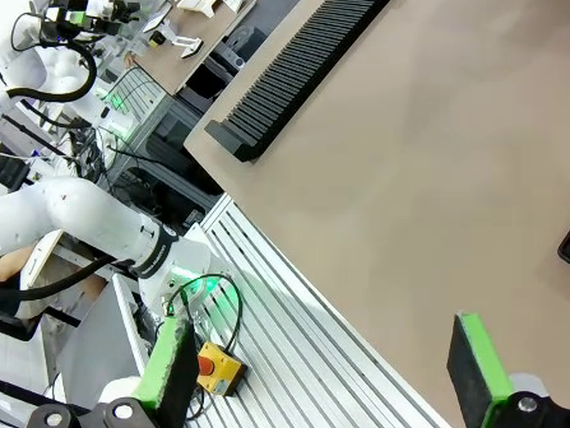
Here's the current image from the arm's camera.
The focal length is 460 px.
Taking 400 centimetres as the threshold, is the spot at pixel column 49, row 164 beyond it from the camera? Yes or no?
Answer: No
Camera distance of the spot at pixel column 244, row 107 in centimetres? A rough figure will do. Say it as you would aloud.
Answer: Ninety-five centimetres
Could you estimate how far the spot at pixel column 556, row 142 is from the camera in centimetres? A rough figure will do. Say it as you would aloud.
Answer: Forty-seven centimetres
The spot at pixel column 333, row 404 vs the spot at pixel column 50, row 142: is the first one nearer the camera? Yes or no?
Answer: Yes
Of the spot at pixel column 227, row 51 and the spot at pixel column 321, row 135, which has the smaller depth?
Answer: The spot at pixel column 321, row 135
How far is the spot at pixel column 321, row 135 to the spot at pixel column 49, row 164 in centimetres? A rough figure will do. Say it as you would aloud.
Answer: Two hundred twenty-five centimetres
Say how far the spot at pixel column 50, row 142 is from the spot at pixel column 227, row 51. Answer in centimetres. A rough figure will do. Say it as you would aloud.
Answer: One hundred twenty-one centimetres
